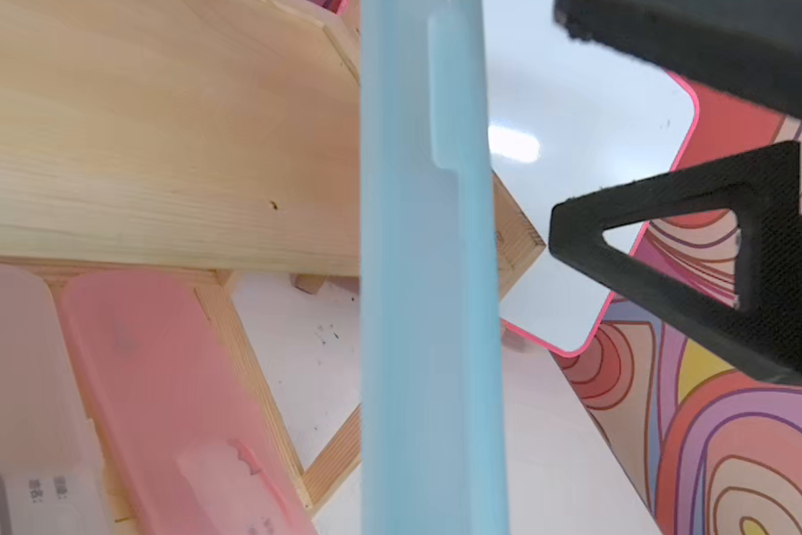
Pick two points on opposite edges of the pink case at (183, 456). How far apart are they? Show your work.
Physical size ~ 7.8 cm
Edges: (124, 481), (264, 424)
Size in the image = sqrt((264 - 124)**2 + (481 - 424)**2) = 151 px
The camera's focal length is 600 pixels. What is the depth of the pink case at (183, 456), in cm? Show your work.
Depth = focal length * physical size / size in the image = 600 * 7.8 / 151 = 31.0 cm
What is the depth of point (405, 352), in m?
0.085
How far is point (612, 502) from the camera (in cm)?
59.3
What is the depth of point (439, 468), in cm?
8.2
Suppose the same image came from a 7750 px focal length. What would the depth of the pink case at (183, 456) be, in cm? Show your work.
Depth = focal length * physical size / size in the image = 7750 * 7.8 / 151 = 400.3 cm
